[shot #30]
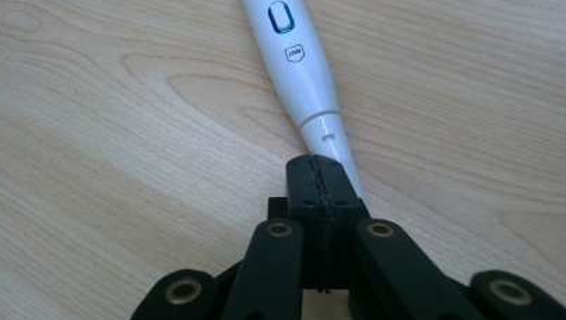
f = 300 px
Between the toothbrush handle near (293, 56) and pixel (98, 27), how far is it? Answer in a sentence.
A straight line from pixel (98, 27) to the toothbrush handle near (293, 56) would be 10.8 cm long.
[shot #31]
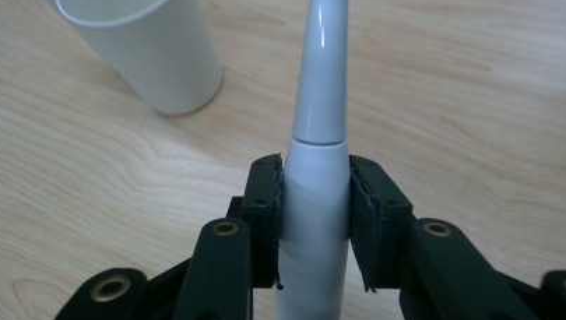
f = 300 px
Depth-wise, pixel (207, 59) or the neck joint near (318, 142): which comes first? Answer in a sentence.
Out of pixel (207, 59) and the neck joint near (318, 142), closest to the camera is the neck joint near (318, 142).
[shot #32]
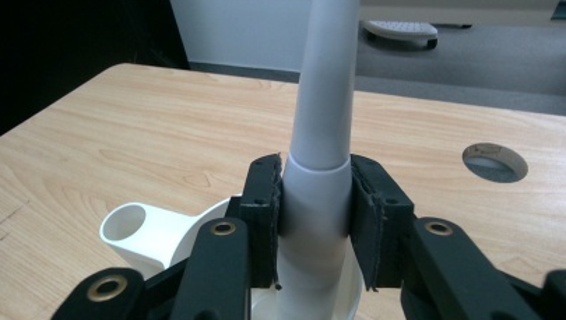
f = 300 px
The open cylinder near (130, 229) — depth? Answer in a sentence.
The open cylinder near (130, 229) lies at roughly 14.3 cm from the camera.
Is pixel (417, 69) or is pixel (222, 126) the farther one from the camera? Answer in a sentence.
Depth comparison of pixel (417, 69) and pixel (222, 126): the farther is pixel (417, 69).
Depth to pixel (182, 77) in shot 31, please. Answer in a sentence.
Looking through the camera, pixel (182, 77) in shot 31 is about 21.3 cm away.
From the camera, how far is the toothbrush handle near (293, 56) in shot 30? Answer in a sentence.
Along the camera's viewing axis, the toothbrush handle near (293, 56) in shot 30 is 12.1 cm out.
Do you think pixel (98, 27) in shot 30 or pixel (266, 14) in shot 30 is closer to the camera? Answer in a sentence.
Of pixel (98, 27) in shot 30 and pixel (266, 14) in shot 30, the lower depth value goes to pixel (266, 14) in shot 30.
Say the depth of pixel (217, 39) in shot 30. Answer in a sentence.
Looking through the camera, pixel (217, 39) in shot 30 is about 14.7 cm away.
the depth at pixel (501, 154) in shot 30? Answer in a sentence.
Along the camera's viewing axis, pixel (501, 154) in shot 30 is 11.8 cm out.
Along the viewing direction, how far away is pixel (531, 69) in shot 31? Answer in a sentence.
Pixel (531, 69) in shot 31 appears at a camera distance of 23.1 cm.
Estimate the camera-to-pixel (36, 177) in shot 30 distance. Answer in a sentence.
The depth of pixel (36, 177) in shot 30 is 13.1 cm.
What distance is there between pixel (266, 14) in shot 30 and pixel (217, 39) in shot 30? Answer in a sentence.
The direct distance between pixel (266, 14) in shot 30 and pixel (217, 39) in shot 30 works out to 3.2 cm.
